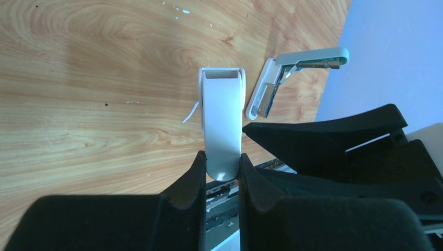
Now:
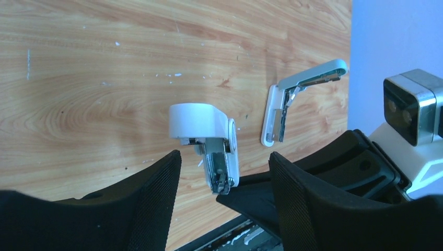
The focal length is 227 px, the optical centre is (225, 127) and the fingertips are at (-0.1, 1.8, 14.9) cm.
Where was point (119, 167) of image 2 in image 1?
[98, 101]
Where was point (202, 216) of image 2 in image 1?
[175, 176]
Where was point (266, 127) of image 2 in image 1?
[254, 99]
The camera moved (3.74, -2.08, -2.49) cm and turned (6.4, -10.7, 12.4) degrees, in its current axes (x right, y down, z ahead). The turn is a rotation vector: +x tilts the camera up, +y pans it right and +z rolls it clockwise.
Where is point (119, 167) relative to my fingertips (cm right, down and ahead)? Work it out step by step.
Match in image 1: (98, 101)
Lens distortion: small
With the camera's turn undone = (98, 101) rotated by (-6.4, 10.7, -12.4) degrees = (149, 149)
Shift in x = 149 - 119 = 30 px
Pixels from centre = 149 - 225 = -76 px
Depth = (focal length · move right - pixels from centre · move ahead) / shift = (227 · 3.74 - (-76) · (-2.49)) / 30 = (848.98 - 189.24) / 30 = 659.74 / 30 = 22.0 cm
Right of the camera = (x - centre x) · depth / focal length = (119 - 225) · 22.0 / 227 = -10.3 cm
Down from the camera = (y - centre y) · depth / focal length = (167 - 127) · 22.0 / 227 = 3.9 cm
Offset = (right, down, depth) - fingertips = (-10.3, 3.9, 22.0) - (-0.1, 1.8, 14.9) = (-10.2, 2.1, 7.1) cm
Would the fingertips close on that exact spot? no
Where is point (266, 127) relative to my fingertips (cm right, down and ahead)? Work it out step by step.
Match in image 1: (254, 99)
Lens distortion: small
With the camera's turn undone = (254, 99) rotated by (-6.4, 10.7, -12.4) degrees = (294, 113)
Shift in x = 294 - 266 = 28 px
Pixels from centre = 294 - 225 = 69 px
Depth = (focal length · move right - pixels from centre · move ahead) / shift = (227 · 3.74 - 69 · (-2.49)) / 28 = (848.98 - (-171.81)) / 28 = 1020.79 / 28 = 36.5 cm
Right of the camera = (x - centre x) · depth / focal length = (266 - 225) · 36.5 / 227 = 6.6 cm
Down from the camera = (y - centre y) · depth / focal length = (127 - 127) · 36.5 / 227 = 0.0 cm
Offset = (right, down, depth) - fingertips = (6.6, 0.0, 36.5) - (-0.1, 1.8, 14.9) = (6.7, -1.8, 21.6) cm
Would the fingertips close on that exact spot? no
